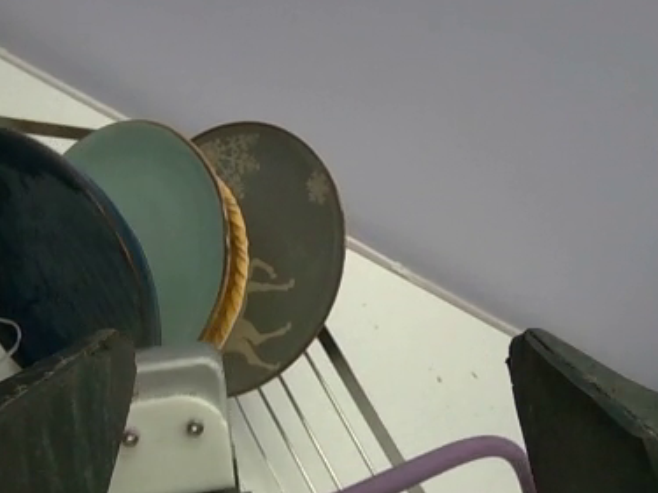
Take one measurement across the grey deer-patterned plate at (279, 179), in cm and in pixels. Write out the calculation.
Real span ≈ 18.3 cm
Edges: (262, 123), (293, 360)
Span in the image = √((293 − 262)² + (360 − 123)²) = 239 px
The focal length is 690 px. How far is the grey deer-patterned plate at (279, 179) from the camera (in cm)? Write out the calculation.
Depth = focal length × real span / span in the image = 690 × 18.3 / 239 = 52.8 cm
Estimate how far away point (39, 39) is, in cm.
74.1
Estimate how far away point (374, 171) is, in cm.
85.1
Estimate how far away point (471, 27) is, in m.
0.733
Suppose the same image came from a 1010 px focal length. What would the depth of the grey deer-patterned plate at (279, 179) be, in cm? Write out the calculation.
Depth = focal length × real span / span in the image = 1010 × 18.3 / 239 = 77.3 cm
